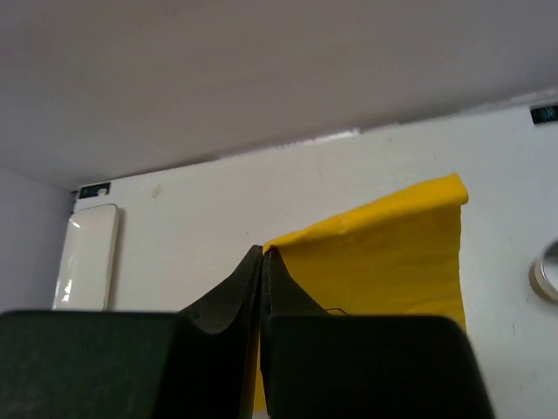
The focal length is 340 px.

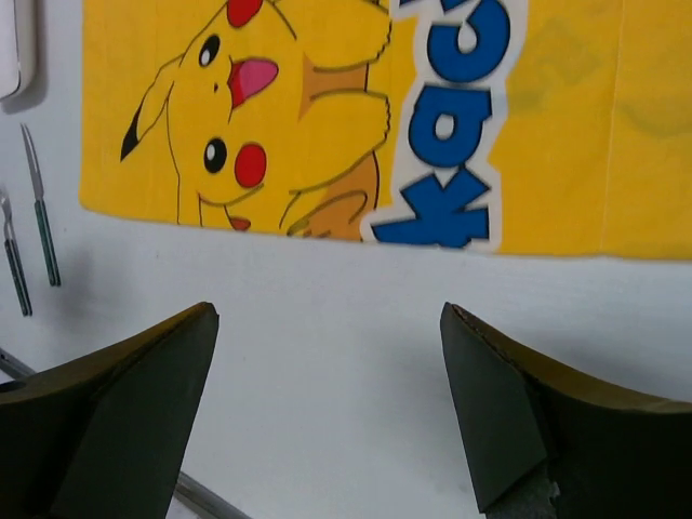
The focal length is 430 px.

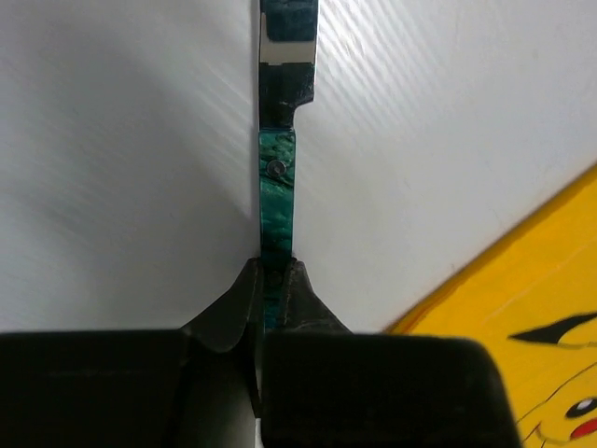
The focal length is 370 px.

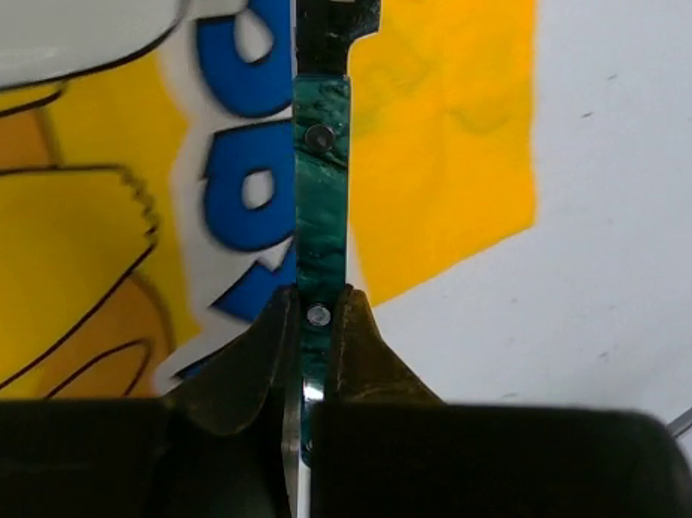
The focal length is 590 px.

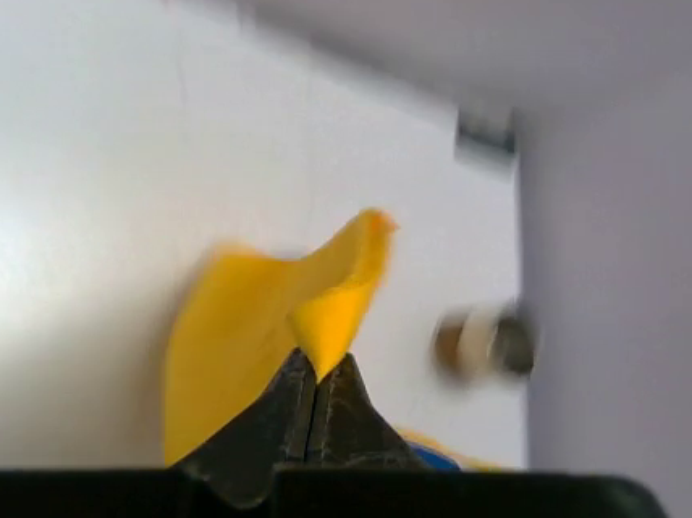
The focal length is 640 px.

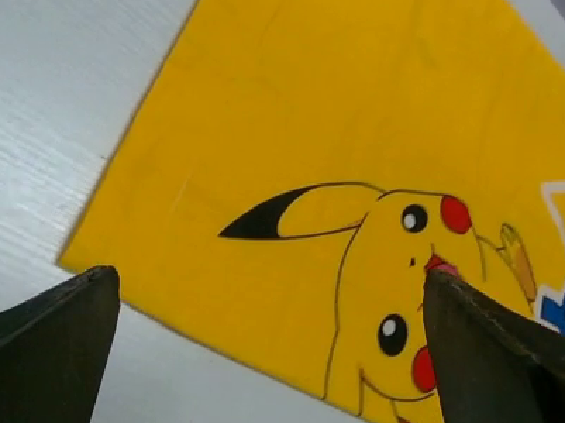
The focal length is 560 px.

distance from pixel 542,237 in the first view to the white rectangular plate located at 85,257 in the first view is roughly 884 mm
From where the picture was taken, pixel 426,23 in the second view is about 241 mm away.
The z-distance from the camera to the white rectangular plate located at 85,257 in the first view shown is 797 mm.
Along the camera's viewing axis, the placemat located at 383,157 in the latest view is 398 mm out.
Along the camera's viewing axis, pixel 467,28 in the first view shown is 423 mm out.
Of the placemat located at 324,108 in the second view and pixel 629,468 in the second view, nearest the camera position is pixel 629,468 in the second view.
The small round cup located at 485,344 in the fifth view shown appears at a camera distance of 604 mm.
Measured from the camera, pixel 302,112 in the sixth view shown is 359 mm away.
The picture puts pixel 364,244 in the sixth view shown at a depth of 378 mm.
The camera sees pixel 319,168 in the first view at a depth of 630 mm.
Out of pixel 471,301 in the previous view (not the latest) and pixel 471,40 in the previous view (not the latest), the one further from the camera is pixel 471,301 in the previous view (not the latest).
